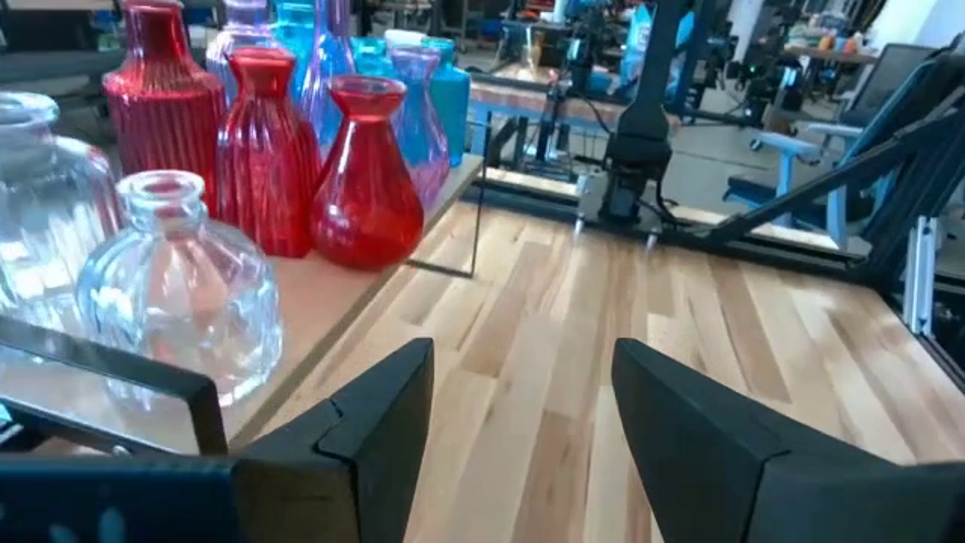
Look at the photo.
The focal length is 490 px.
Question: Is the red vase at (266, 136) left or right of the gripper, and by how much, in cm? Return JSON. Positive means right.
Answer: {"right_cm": -13}

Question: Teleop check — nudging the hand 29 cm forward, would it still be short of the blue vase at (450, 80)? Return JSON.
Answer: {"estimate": true}

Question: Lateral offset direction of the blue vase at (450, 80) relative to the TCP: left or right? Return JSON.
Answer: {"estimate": "left"}

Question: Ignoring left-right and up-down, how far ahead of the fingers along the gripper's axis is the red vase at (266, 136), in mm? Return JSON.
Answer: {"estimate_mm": 179}

